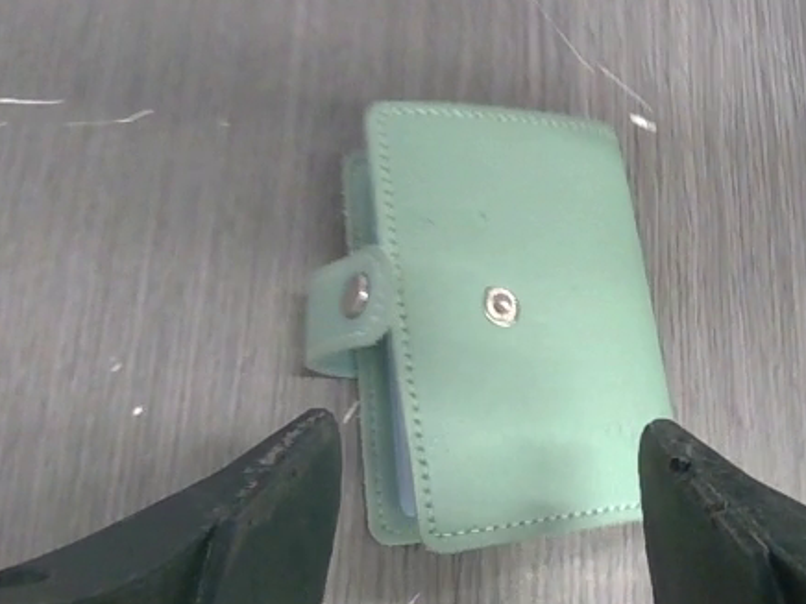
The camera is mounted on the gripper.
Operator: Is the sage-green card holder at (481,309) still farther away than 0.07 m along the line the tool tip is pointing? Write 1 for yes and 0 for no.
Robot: 0
